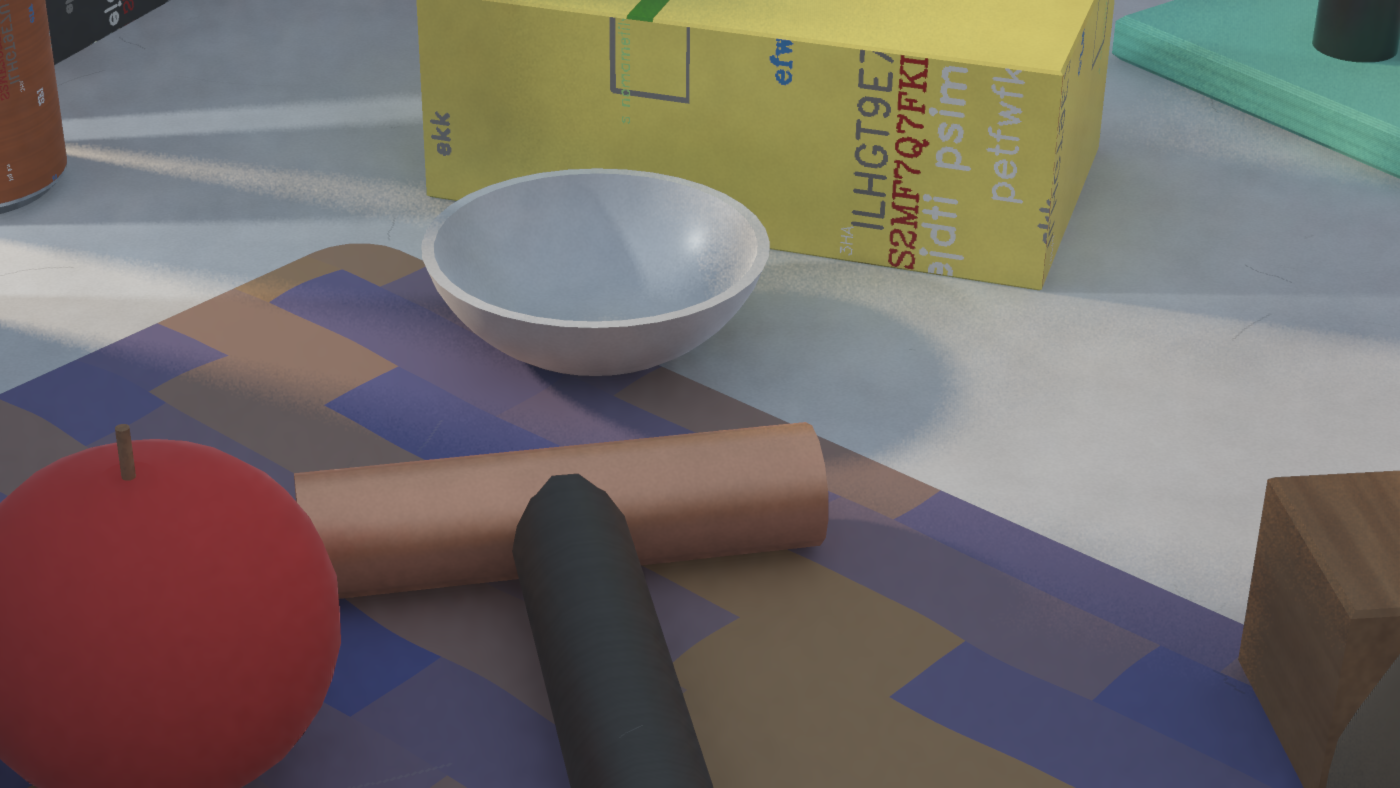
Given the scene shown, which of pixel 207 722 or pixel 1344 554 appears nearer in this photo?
pixel 207 722

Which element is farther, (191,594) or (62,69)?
(62,69)

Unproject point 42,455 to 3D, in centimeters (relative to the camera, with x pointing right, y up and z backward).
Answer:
(-15.1, -1.4, -53.7)

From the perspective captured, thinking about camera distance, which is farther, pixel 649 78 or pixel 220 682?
pixel 649 78

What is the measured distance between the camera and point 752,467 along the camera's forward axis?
49.2 centimetres

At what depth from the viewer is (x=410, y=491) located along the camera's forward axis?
1.575ft

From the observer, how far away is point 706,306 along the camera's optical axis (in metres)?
0.55

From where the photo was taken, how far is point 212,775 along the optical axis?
40.9 centimetres

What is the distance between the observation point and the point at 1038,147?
593 millimetres

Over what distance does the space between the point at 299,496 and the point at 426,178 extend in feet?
0.64

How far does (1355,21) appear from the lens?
705 millimetres

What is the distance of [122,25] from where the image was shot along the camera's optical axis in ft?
2.50

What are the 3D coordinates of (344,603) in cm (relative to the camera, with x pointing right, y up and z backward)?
(-7.4, -4.4, -48.9)

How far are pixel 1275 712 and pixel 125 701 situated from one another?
0.22 metres

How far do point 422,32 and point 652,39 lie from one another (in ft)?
0.22

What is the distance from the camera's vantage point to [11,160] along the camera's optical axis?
2.086ft

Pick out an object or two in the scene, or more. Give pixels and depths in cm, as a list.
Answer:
- hammer (582, 562): 45.9 cm

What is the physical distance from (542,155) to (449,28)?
4.2 centimetres
